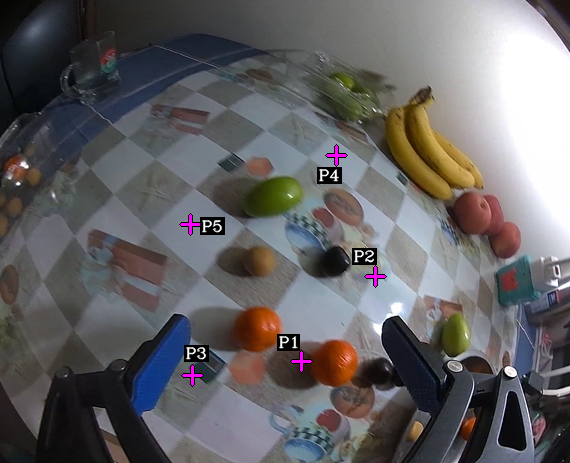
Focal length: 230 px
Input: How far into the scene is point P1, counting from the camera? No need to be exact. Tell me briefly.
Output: Close to 18 cm.
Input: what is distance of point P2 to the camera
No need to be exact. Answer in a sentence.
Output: I'd estimate 23 cm.
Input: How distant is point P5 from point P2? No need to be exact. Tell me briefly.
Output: Close to 20 cm.
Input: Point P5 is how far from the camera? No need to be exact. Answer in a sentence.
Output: I'd say 20 cm.
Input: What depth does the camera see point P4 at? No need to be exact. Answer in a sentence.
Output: I'd estimate 29 cm.
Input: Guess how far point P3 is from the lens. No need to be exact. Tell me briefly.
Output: 15 cm.
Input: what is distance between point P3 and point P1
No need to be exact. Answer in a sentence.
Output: My estimate is 9 cm.
